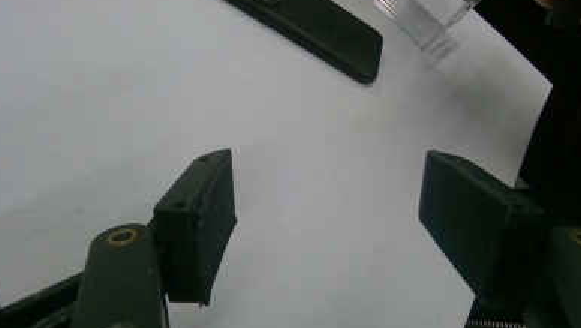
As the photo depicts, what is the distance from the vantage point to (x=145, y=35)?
0.671ft

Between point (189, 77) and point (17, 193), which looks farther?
point (189, 77)

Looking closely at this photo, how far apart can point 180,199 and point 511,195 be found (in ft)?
0.25

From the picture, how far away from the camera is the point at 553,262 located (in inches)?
2.54

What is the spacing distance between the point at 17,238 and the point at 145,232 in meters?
0.09

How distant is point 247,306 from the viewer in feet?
0.50

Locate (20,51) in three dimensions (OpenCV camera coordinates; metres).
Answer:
(-0.136, -0.057, 0.166)

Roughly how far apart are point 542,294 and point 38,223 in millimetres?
171

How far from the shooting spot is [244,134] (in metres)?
0.20

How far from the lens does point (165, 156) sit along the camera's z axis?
0.17 m

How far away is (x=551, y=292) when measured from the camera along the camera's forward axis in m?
0.07

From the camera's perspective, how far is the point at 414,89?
309mm

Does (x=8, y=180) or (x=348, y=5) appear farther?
(x=348, y=5)

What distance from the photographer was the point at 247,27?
0.818ft

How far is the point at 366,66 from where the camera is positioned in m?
0.28

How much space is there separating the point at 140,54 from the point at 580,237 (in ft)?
0.70

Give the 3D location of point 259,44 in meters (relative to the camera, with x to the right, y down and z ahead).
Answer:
(-0.023, -0.090, 0.246)

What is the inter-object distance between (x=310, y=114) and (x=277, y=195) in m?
0.07

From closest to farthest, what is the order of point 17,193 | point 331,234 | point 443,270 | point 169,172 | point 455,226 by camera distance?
point 455,226 < point 17,193 < point 169,172 < point 331,234 < point 443,270

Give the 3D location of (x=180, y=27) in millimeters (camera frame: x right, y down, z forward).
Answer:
(-74, -92, 220)

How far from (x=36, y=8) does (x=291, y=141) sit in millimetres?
161

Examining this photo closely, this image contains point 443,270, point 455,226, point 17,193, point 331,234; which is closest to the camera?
point 455,226
